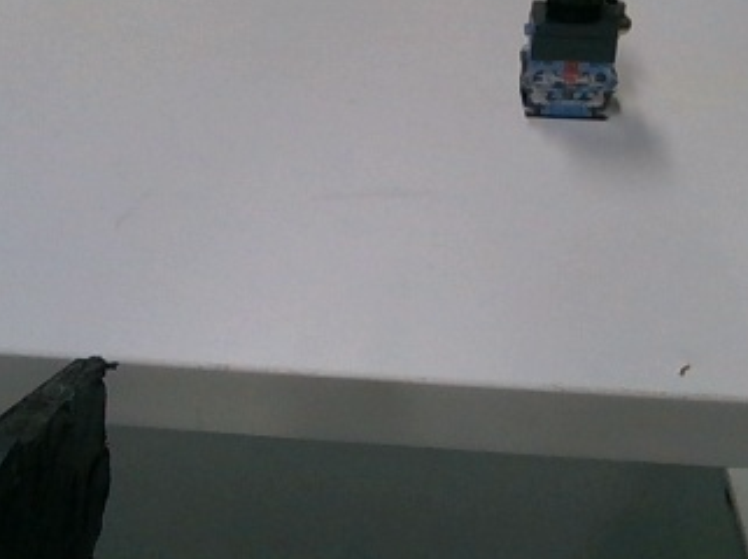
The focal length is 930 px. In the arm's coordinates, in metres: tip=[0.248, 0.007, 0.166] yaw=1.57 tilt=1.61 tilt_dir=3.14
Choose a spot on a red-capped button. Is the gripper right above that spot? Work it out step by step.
Red-capped button: at (574, 12)
Where the gripper would land: below the image
Gap right in the image ≈ 0.051 m
Gap up in the image ≈ 0.245 m
Image right, in the arm's axes = (cos(yaw), sin(yaw)) = (cos(1.57), sin(1.57)) = (0.001, 1.000)
Image up, in the arm's axes = (-sin(yaw), cos(yaw)) = (-1.000, 0.001)
Move = gap right × image right + gap up × image up = 0.051 × (0.001, 1.000) + 0.245 × (-1.000, 0.001) = (-0.245, 0.051) m
Target = tip + move = (0.248, 0.007) + (-0.245, 0.051) = (0.003, 0.058) m
Distance to move = √((-0.245)² + 0.051²) = 0.250 m
Lined up (within 0.02 m)? 0.250 ≥ 0.02, so no
